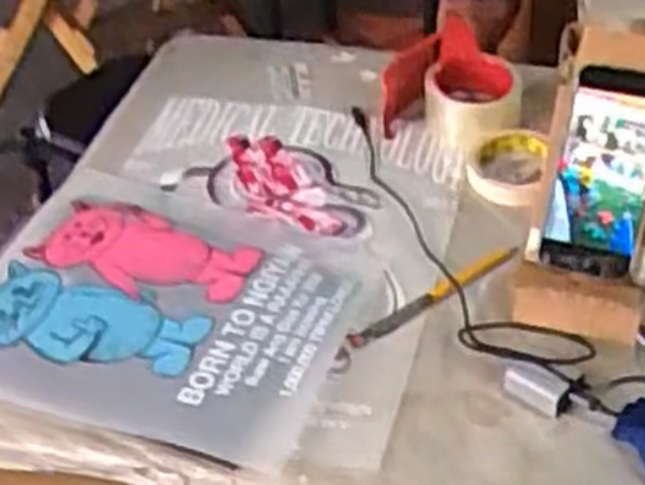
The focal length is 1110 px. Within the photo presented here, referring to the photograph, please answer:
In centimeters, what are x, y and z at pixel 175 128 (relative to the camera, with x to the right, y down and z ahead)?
(-15.2, -11.9, 118.4)

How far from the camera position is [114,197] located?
1.06 m

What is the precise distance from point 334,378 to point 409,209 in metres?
0.24

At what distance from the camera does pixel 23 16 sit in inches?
92.69

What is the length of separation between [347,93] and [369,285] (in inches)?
13.27

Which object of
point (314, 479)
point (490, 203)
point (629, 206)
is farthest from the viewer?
point (490, 203)

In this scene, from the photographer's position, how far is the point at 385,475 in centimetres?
78.7

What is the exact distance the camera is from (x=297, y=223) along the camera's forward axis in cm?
104.6

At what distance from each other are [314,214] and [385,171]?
0.334 feet

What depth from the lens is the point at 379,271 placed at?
98.8cm

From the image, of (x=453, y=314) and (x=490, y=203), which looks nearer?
(x=453, y=314)

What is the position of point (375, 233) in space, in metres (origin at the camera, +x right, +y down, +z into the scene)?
(0.050, -0.008, 1.040)

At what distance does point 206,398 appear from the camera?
0.85 meters

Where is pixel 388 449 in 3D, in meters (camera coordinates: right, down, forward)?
(0.047, 0.149, 0.790)

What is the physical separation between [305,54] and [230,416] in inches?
22.19

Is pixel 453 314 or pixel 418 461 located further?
pixel 453 314

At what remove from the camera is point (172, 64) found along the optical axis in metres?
1.25

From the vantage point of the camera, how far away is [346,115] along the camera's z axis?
1.20 m

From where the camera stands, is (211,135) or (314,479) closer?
(314,479)

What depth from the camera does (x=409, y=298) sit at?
0.96m

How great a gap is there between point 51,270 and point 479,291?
367 millimetres

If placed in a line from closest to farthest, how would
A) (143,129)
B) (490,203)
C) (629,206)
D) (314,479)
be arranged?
(314,479) < (629,206) < (490,203) < (143,129)

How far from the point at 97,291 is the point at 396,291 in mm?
251
